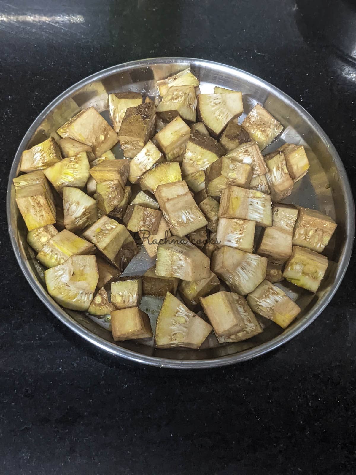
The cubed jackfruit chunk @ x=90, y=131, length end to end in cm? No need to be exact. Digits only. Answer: 5
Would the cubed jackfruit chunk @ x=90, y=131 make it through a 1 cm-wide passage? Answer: No.
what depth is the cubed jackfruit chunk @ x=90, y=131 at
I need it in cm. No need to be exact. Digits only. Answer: 36
